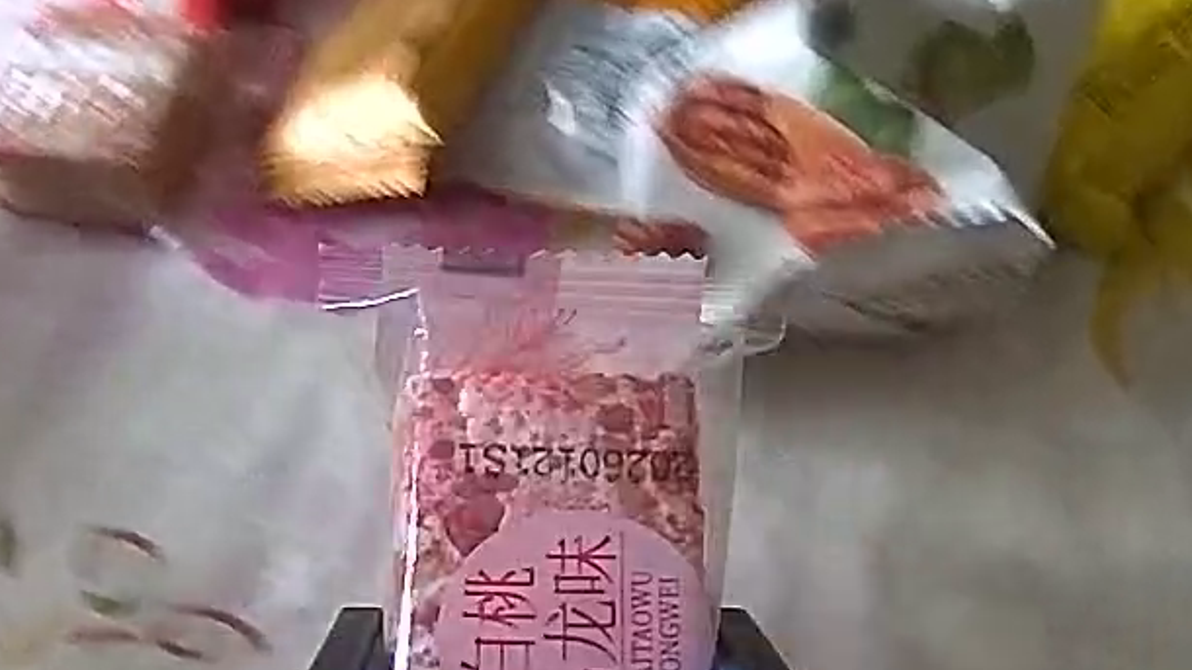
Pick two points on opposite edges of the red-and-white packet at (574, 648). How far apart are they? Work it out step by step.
Real size ≈ 2.8 cm
Endpoints: (392, 639), (712, 655)
Size in pixels = √((712 - 392)² + (655 - 639)²) = 320 px
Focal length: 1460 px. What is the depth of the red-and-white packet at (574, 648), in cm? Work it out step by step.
Distance = focal length · real size / size in pixels = 1460 · 2.8 / 320 = 12.8 cm
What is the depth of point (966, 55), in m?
0.187
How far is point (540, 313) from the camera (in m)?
0.143
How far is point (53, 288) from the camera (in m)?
0.241
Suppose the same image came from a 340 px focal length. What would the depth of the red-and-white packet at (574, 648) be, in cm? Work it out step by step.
Distance = focal length · real size / size in pixels = 340 · 2.8 / 320 = 3.0 cm
